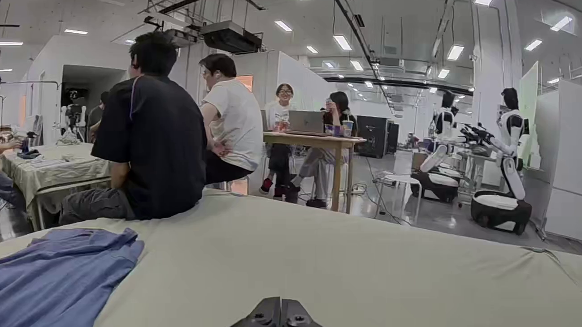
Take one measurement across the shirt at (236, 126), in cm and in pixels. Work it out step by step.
Real size ≈ 58.4 cm
Edge pixels: (224, 80), (249, 170)
Apparent size = √((249 − 224)² + (170 − 80)²) = 93 px
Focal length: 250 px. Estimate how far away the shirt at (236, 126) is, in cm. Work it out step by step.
Distance = focal length × real size / apparent size = 250 × 58.4 / 93 = 157.0 cm
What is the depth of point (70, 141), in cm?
224.8
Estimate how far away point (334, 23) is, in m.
6.177
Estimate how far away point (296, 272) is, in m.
0.558
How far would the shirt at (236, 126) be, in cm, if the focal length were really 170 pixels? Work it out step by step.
Distance = focal length × real size / apparent size = 170 × 58.4 / 93 = 106.8 cm
